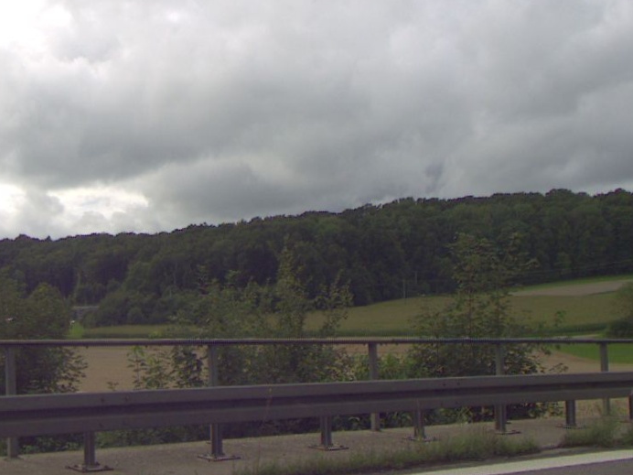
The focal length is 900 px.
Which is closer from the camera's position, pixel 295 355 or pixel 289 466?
pixel 289 466

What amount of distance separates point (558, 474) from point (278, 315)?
908 centimetres

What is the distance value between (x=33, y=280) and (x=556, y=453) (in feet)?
39.7

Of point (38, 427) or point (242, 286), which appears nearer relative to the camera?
point (38, 427)

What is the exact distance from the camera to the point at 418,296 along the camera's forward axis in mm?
16096

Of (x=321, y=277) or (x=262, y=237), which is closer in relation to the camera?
(x=321, y=277)

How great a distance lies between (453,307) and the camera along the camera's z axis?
52.4 feet

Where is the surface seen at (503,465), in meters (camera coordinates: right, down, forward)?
(1.58, 1.92, 8.35)

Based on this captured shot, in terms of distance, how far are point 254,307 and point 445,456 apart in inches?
348

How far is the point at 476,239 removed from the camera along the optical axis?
52.8 ft

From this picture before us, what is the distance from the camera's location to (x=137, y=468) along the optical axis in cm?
702

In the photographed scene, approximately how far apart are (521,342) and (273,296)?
4.34 metres

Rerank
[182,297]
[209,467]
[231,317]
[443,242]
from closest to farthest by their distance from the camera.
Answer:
1. [209,467]
2. [231,317]
3. [182,297]
4. [443,242]

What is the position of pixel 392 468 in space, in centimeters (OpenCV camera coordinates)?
(61, 185, 775)

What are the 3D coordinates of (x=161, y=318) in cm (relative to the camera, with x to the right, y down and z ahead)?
(-252, 126, 1457)

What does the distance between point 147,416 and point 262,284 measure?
404 inches

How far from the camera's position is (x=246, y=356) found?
14971 mm

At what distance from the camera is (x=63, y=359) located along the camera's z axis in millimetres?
17391

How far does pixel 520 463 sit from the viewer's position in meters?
8.56

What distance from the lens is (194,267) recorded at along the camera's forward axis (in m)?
15.2

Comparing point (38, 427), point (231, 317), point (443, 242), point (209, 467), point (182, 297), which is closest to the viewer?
point (38, 427)

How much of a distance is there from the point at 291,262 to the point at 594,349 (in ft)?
16.9

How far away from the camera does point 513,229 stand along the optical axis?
53.8 feet
